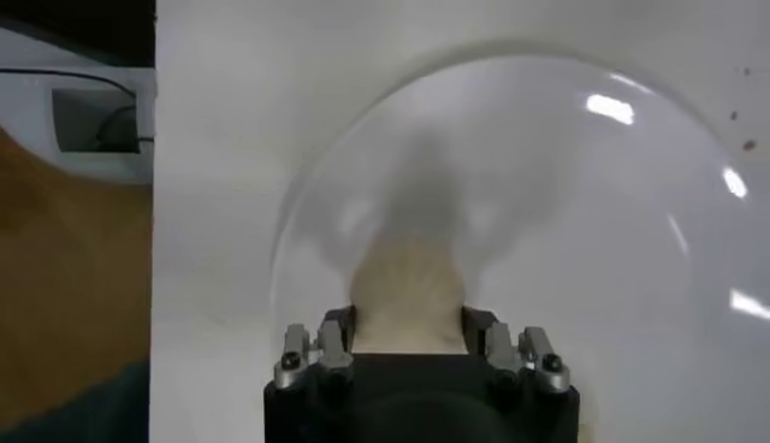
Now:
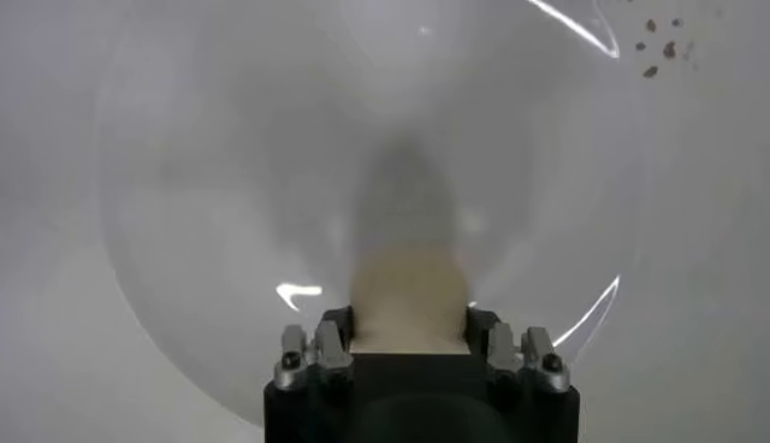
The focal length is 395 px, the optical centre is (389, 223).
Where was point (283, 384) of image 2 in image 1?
on the gripper
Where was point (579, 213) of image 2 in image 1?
[676, 371]
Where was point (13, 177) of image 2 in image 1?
[190, 270]
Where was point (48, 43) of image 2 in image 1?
[237, 164]
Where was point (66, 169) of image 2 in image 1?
[232, 269]
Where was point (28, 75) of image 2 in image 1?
[217, 188]
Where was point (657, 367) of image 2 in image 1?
out of view
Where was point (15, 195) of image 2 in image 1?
[188, 285]
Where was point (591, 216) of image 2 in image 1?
[688, 375]
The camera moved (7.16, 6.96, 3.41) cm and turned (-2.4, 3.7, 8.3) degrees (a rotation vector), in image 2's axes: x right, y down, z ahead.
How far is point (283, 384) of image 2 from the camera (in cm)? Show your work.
Match in image 1: it moves with the camera, so can't triangulate
Depth ≈ 14.3 cm
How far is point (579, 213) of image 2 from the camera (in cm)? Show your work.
Match in image 1: (676, 371)
Lens distortion: small
Corrected for the turn = (676, 371) rotated by (2.4, -3.7, -8.3) degrees = (651, 308)
Parallax in y = 308 - 213 = 95 px
Pixels from centre = 308 - 223 = 85 px
Depth = (focal length · move down - pixels from centre · move ahead) / parallax = (395 · 6.96 - 85 · 3.41) / 95 = (2749.2 - 289.85) / 95 = 2459.35 / 95 = 25.9 cm
